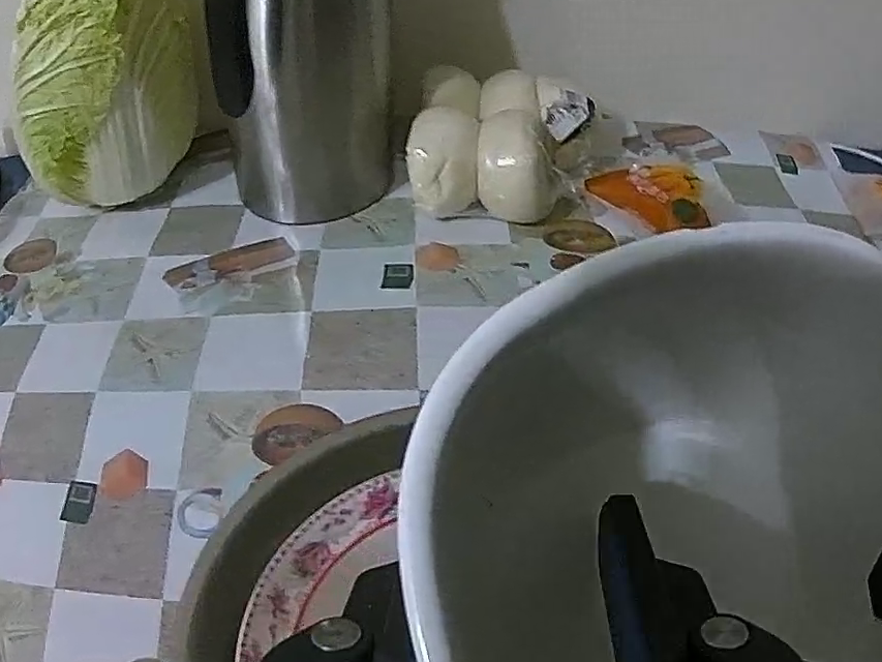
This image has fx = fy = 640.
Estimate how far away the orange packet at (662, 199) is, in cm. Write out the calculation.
Physical size ≈ 7.9 cm
Endpoints: (594, 199), (701, 199)
Size in the image = 701 - 594 = 107 px
Distance from the camera = focal length × physical size / size in the image = 640 × 7.9 / 107 = 47.3 cm
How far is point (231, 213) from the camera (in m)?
0.437
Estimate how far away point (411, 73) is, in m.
0.508
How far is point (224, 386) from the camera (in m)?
0.335
